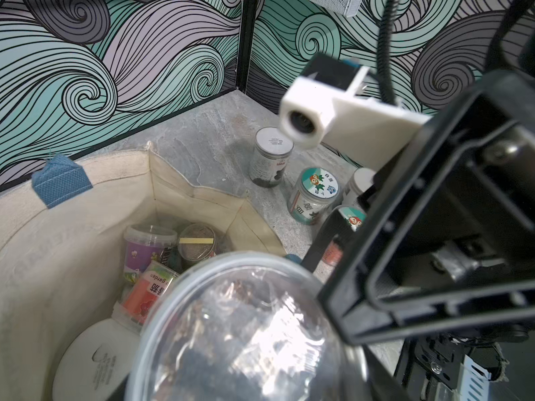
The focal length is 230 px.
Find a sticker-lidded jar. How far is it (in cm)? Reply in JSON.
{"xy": [272, 149], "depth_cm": 47.2}
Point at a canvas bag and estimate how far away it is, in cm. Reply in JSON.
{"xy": [29, 265], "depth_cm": 20.2}
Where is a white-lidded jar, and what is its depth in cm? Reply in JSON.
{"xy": [359, 184], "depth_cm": 44.9}
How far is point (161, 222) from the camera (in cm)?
32.1
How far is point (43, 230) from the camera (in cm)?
20.7
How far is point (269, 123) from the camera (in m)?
0.693
